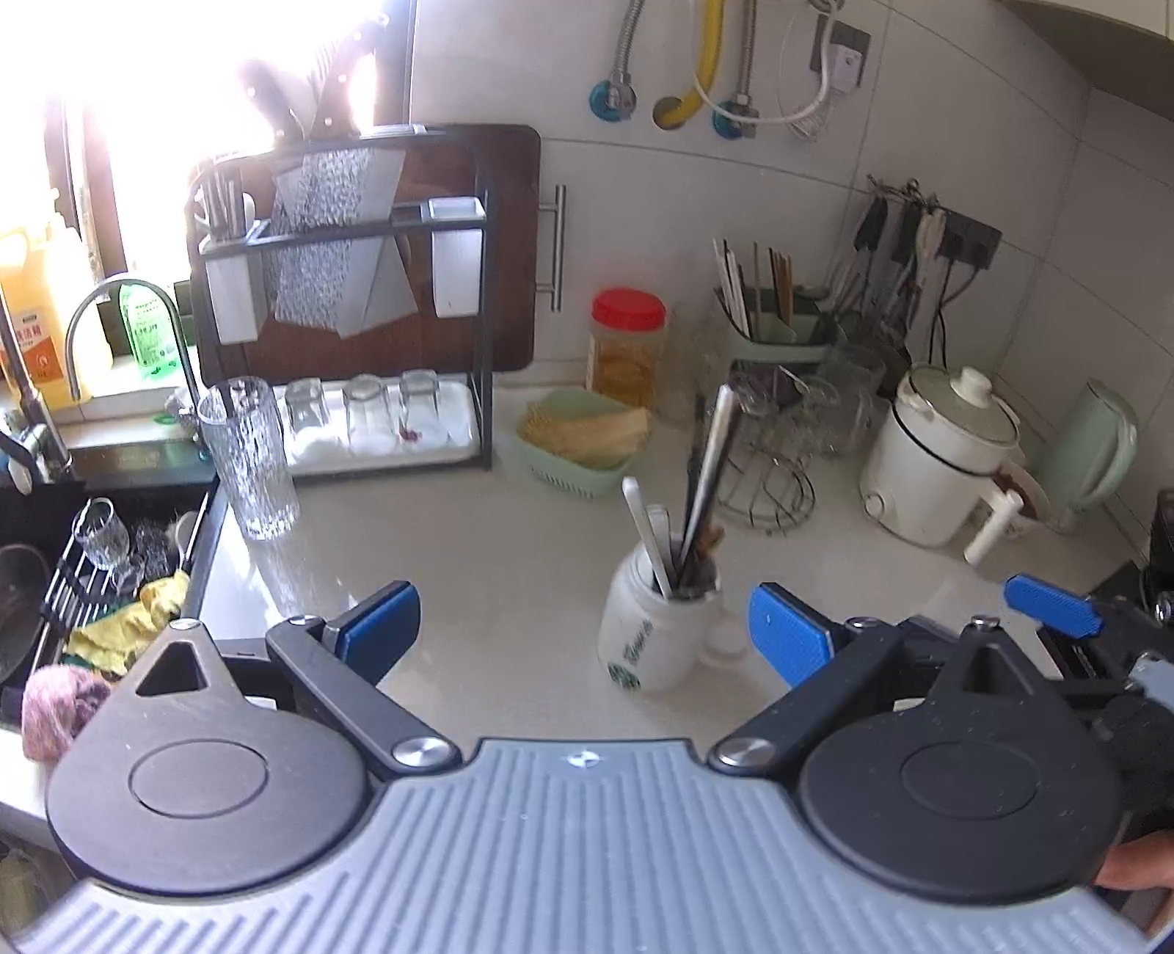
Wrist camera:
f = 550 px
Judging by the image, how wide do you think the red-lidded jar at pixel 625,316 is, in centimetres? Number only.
8.7
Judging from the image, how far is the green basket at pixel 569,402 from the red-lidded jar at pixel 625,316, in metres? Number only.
0.123
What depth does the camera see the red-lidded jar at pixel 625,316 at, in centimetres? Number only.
63.2
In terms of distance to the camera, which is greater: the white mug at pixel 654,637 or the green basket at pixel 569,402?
green basket
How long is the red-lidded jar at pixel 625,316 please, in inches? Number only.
5.6
